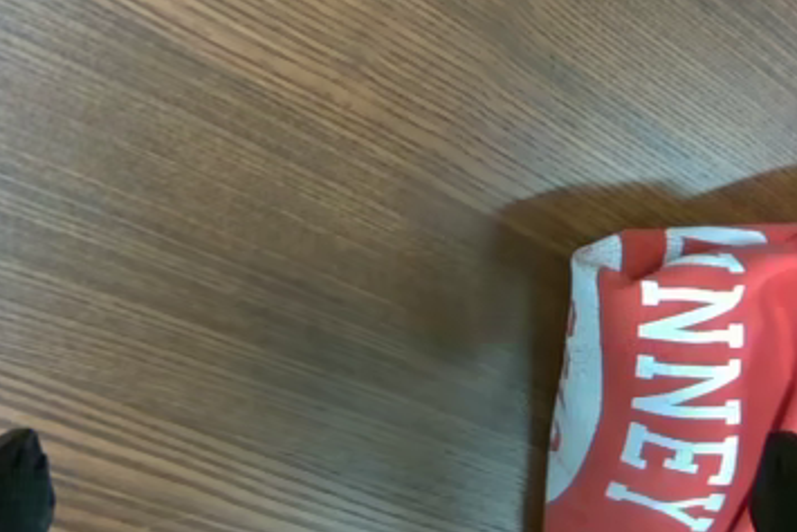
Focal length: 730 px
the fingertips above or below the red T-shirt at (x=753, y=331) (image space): Below.
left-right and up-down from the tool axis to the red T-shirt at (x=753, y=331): 12.6cm to the right, then 8.3cm down.
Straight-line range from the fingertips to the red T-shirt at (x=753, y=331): 21.1cm.
